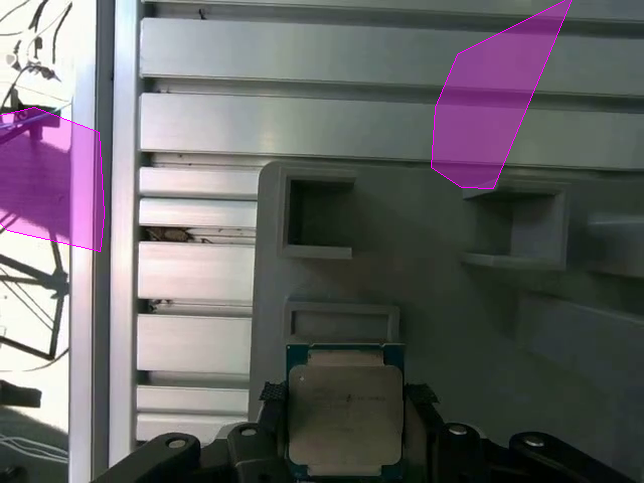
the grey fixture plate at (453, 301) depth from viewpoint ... 211 mm.
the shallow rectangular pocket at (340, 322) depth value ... 199 mm.
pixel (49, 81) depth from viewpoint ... 1022 mm.
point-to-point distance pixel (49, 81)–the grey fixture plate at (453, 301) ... 1213 mm.
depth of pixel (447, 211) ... 209 mm.
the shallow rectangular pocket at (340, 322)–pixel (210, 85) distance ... 143 mm.
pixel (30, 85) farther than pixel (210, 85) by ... 808 mm.
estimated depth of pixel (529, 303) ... 204 mm.
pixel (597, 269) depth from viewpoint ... 204 mm.
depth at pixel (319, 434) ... 142 mm.
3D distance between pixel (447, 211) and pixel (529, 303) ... 63 mm.
